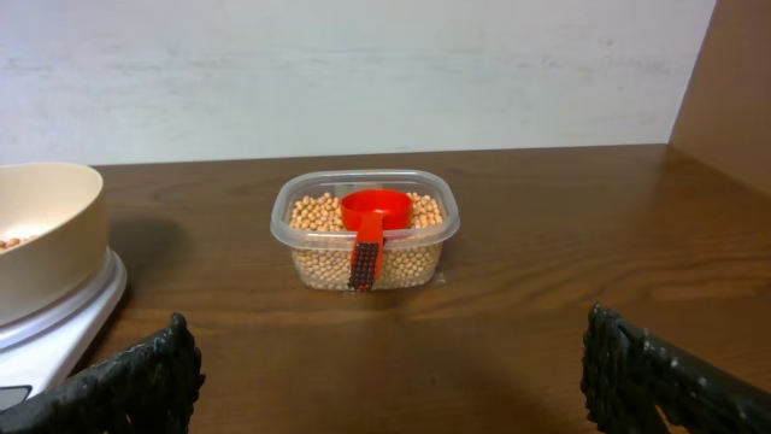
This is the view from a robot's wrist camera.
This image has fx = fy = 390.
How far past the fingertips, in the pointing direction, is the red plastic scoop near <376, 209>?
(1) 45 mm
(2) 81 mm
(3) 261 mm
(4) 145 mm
(3)
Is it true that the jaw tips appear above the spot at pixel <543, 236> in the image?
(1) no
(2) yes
(1)
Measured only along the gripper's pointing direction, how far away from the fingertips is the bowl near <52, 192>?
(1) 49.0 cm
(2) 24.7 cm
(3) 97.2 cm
(2)
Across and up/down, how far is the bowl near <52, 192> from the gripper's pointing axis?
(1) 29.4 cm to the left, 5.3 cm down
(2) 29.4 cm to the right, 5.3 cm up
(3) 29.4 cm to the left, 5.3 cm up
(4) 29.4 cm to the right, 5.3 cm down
(1)
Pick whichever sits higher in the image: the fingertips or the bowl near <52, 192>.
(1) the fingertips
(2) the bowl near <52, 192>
(2)
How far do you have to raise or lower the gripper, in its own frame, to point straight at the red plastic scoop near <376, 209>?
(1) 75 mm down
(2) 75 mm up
(1)
